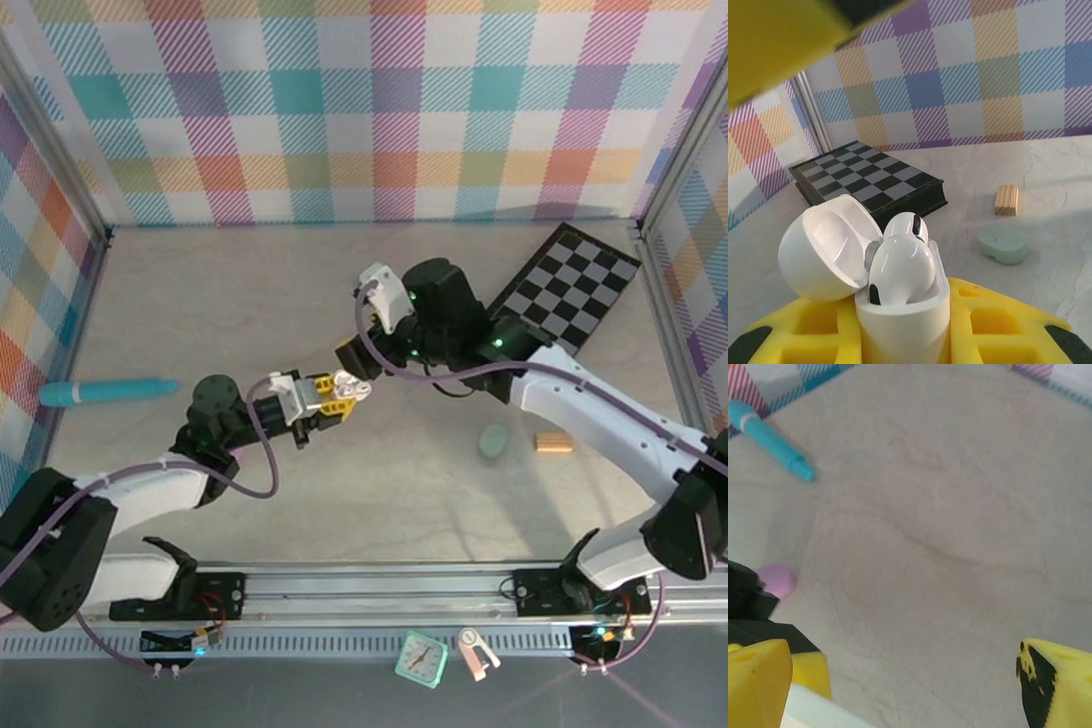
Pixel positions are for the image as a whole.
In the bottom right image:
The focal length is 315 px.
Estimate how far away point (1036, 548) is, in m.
0.379
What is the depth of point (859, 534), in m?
0.423
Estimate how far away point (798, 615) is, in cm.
37.6
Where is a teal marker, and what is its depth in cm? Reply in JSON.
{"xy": [770, 440], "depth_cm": 49.2}
